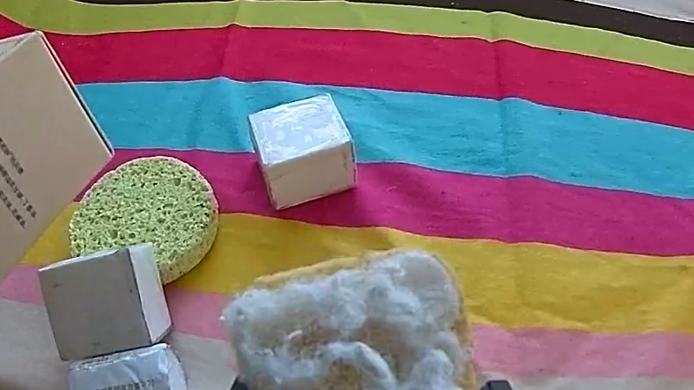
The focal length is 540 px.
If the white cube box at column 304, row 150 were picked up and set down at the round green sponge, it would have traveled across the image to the left.
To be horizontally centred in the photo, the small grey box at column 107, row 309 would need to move right.
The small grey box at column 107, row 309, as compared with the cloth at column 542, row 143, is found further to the left in the image.
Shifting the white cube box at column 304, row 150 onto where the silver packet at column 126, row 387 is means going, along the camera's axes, 6.2 centimetres left, 9.7 centimetres down and 5.7 centimetres back.
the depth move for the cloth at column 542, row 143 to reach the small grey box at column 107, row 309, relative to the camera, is closer
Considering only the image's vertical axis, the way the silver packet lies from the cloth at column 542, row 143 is down.
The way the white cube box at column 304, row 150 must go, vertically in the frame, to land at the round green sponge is down.
